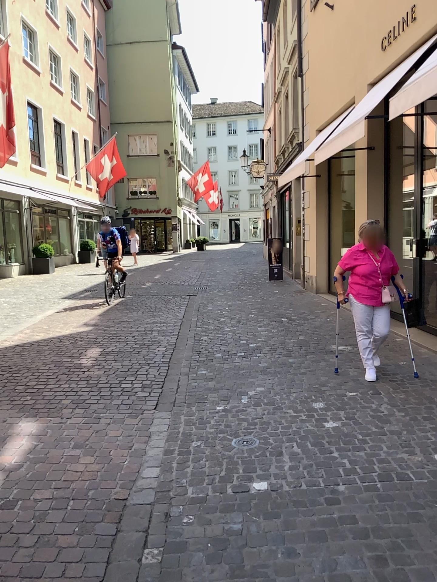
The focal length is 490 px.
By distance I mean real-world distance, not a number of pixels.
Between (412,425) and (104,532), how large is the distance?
7.43 feet

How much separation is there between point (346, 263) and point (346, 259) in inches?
2.0

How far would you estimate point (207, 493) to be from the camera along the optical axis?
9.21 ft

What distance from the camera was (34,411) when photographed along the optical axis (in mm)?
4016

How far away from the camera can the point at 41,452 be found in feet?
10.9

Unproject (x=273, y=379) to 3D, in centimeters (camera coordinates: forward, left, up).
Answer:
(475, -53, -89)

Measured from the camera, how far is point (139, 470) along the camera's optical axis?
3104 millimetres

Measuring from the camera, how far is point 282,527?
246 centimetres

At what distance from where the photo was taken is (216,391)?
178 inches

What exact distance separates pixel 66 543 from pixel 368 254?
3.48m

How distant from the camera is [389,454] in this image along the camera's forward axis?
3.11 metres

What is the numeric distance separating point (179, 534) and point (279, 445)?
3.62ft

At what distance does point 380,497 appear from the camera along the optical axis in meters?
2.65

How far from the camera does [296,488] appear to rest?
2.80m

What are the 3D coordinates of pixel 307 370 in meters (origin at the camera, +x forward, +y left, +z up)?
(4.96, -0.90, -0.83)

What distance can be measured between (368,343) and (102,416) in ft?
8.33

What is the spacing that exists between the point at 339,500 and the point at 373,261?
253 cm

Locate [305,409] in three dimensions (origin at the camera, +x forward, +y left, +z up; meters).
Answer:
(3.96, -0.70, -0.98)
